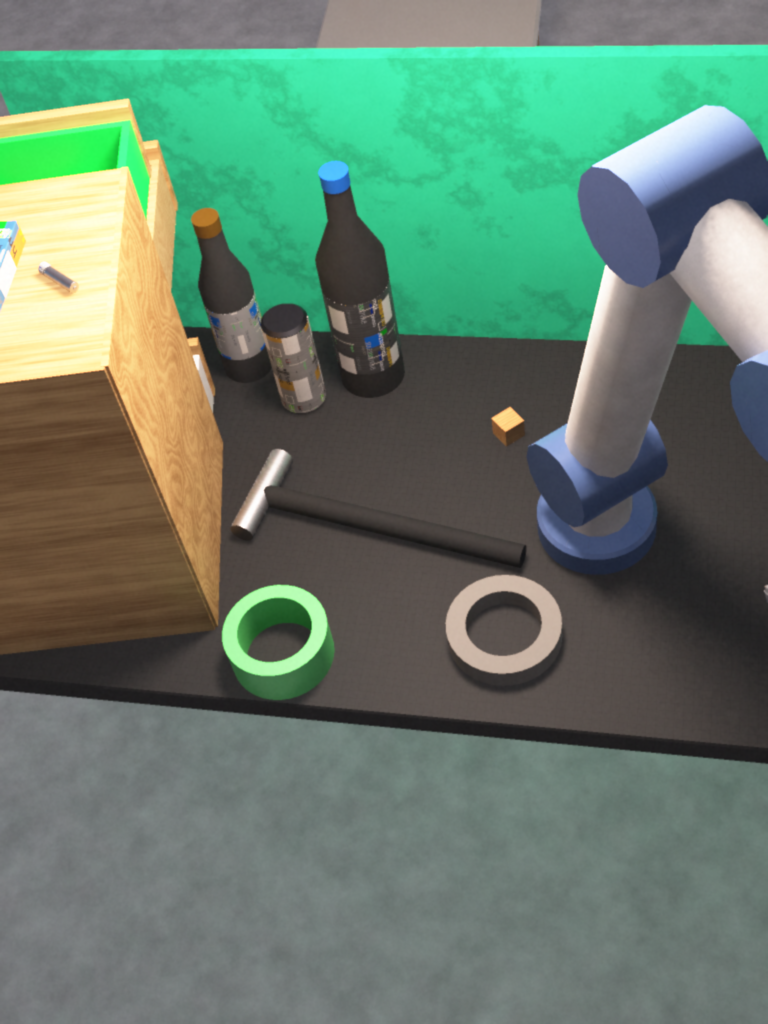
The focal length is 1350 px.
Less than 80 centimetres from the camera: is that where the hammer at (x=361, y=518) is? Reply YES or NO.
NO
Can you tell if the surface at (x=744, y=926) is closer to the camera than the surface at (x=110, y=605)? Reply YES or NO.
NO
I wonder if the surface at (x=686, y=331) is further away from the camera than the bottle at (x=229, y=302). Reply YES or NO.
YES
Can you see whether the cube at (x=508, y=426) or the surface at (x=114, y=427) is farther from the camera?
the cube at (x=508, y=426)
